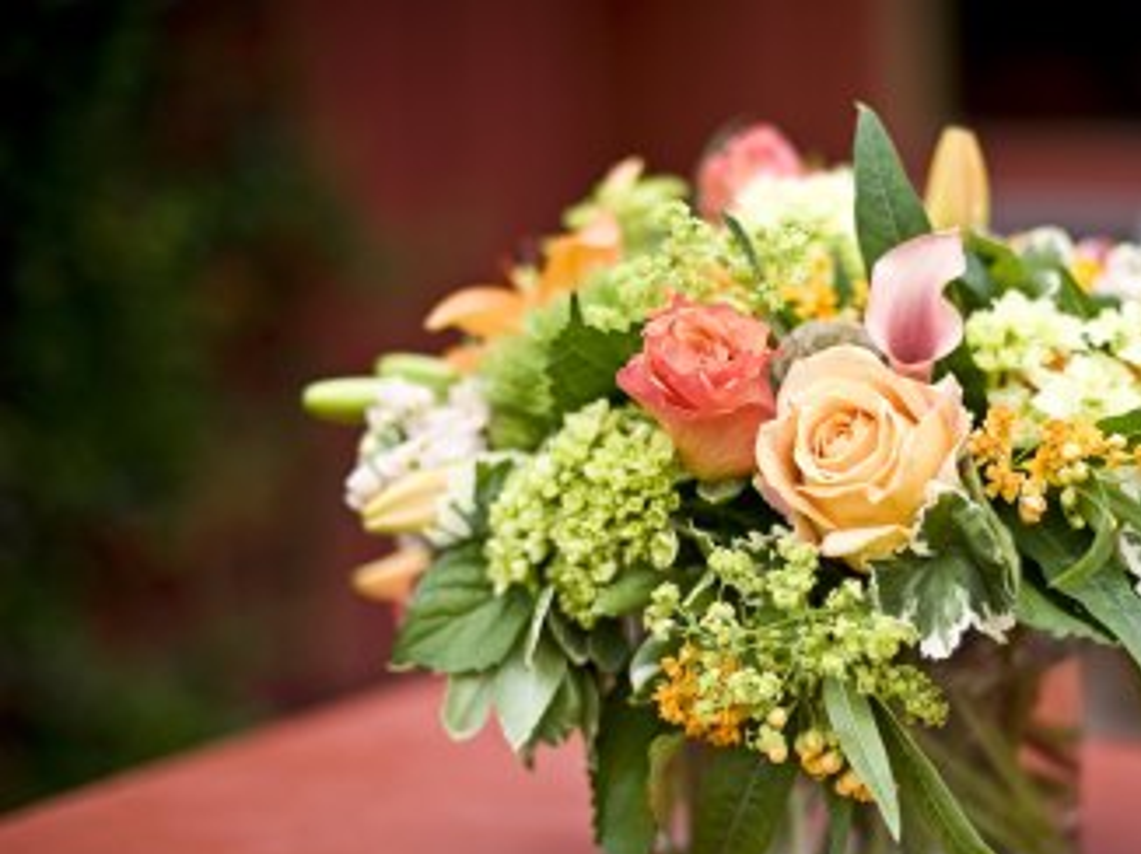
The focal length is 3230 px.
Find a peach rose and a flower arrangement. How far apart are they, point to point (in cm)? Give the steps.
Peach rose: pixel (859, 453), depth: about 101.6 cm
Flower arrangement: pixel (831, 488), depth: about 101.0 cm
Difference across the image: about 1.4 cm
Depth difference = 101.6 - 101.0 = 0.6 cm
Total distance = sqrt(difference across the image^2 + depth difference^2) = sqrt(1.4^2 + 0.6^2) = 1.5 cm
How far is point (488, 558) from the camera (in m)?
1.078
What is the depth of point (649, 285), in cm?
106.1
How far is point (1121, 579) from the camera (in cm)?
103.3
